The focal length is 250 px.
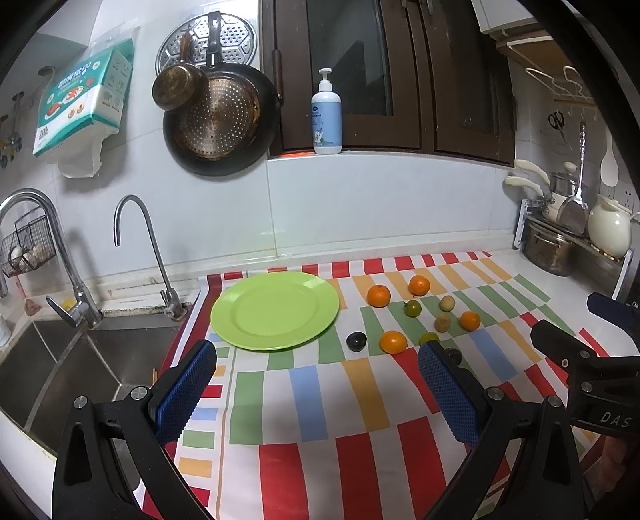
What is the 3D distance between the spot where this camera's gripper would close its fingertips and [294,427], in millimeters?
166

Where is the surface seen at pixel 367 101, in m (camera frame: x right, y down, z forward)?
(0.116, -0.394, 0.462)

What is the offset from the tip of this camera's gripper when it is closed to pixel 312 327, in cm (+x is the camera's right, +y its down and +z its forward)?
(-0.7, 4.8, 22.7)

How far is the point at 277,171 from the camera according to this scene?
441 millimetres

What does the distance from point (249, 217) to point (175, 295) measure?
21.7 cm

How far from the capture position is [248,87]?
31.7 cm

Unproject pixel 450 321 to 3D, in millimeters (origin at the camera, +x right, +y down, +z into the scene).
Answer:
(207, 78, 336)

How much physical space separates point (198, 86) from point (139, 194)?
25.8 centimetres

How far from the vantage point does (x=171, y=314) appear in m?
0.40

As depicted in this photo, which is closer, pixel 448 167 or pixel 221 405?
pixel 221 405

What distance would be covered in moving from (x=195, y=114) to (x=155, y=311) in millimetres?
406

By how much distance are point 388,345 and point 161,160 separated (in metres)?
0.53

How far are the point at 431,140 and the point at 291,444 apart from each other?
66.9 cm

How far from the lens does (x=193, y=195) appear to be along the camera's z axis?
0.43 metres

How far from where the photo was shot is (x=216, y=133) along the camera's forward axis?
35.0 cm

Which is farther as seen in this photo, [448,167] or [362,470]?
[448,167]

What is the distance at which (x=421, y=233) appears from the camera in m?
0.55

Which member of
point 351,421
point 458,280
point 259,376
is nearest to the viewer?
point 351,421

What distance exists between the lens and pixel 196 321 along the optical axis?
1.322 ft

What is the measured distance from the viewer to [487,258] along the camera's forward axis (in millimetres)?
541

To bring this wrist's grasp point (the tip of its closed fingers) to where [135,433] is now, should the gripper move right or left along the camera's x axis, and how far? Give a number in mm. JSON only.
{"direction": "left", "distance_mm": 51}

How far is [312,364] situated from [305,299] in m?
0.15

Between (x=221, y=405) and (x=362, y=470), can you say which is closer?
(x=362, y=470)

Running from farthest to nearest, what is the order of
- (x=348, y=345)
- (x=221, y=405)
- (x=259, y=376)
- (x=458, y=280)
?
(x=458, y=280), (x=348, y=345), (x=259, y=376), (x=221, y=405)

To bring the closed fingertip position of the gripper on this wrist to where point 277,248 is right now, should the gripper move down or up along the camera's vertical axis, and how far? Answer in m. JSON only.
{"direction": "up", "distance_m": 0.084}

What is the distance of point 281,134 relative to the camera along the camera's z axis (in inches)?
18.46

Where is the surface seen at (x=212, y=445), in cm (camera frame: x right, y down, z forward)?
(-11.4, 18.8, 19.9)
